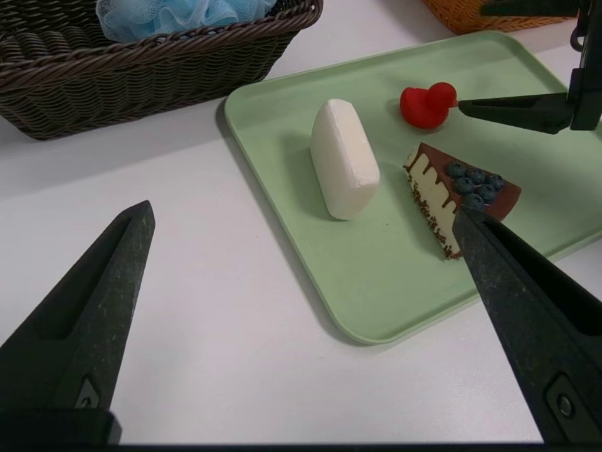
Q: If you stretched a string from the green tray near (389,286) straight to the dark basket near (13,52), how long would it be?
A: Approx. 40.2 cm
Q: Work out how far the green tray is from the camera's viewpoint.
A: Approx. 31.9 cm
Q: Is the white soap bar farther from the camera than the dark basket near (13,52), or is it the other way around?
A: The dark basket
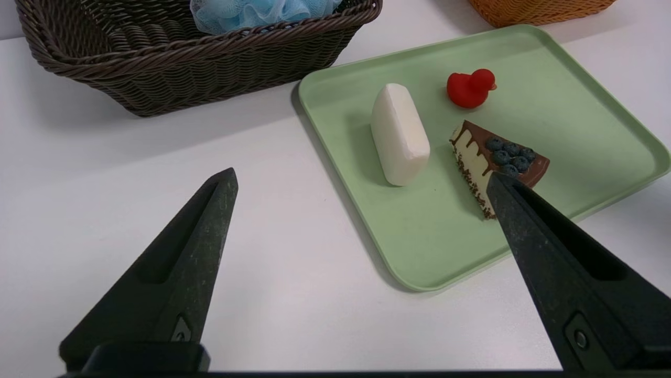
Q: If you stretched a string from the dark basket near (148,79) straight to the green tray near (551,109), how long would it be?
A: Approx. 45.1 cm
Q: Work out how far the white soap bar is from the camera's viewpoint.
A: Approx. 29.9 cm
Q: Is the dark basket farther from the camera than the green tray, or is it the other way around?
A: The green tray
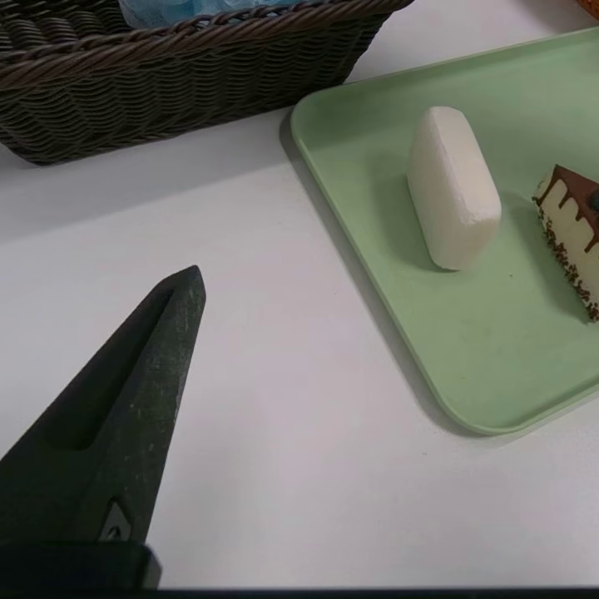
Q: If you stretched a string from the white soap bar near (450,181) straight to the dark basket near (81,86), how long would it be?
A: Approx. 20.3 cm
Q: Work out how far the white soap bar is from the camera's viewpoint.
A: Approx. 29.8 cm
